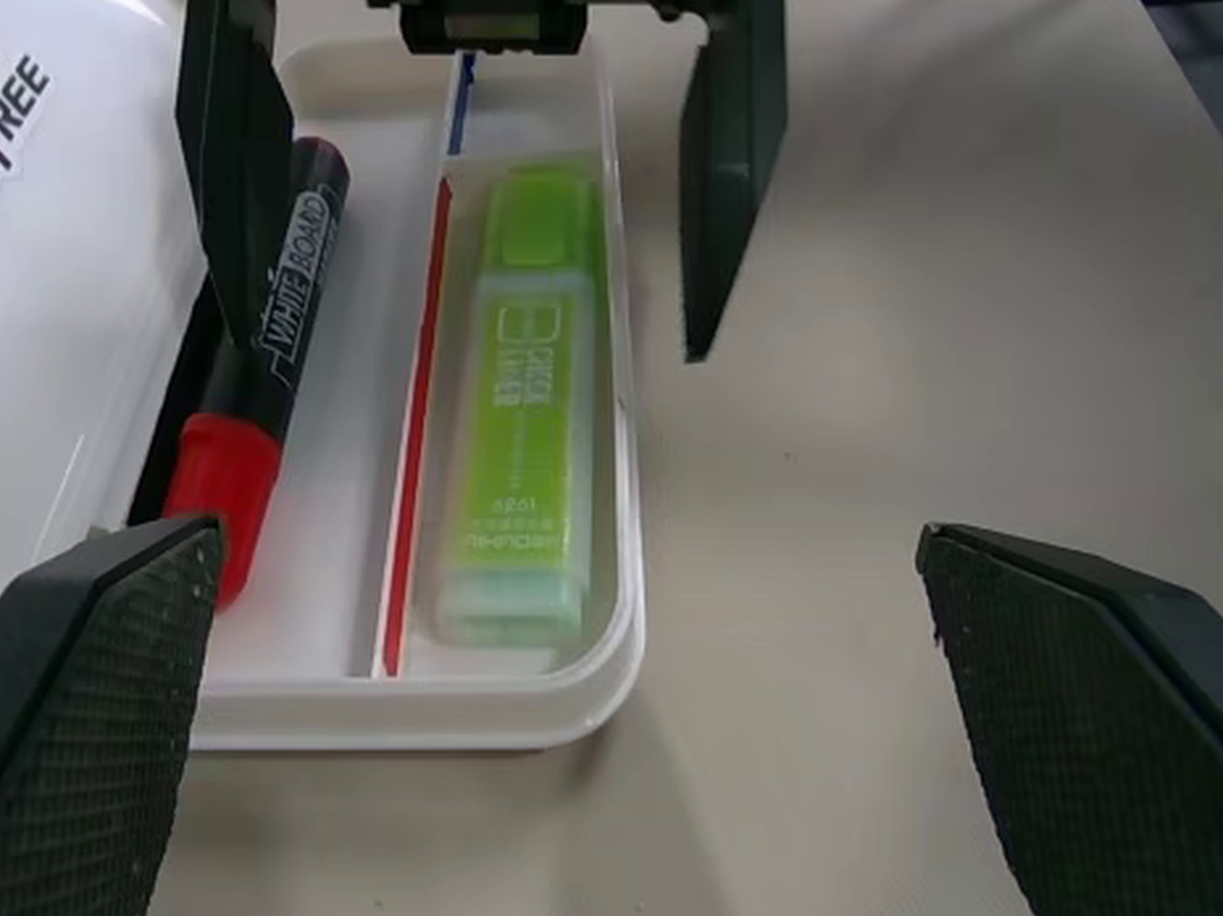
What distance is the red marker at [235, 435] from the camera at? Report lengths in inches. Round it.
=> 7 inches
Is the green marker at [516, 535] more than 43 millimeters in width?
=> nope
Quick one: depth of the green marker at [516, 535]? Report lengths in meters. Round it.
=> 0.17 meters
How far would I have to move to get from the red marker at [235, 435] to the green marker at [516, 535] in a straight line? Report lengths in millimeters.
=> 56 millimeters
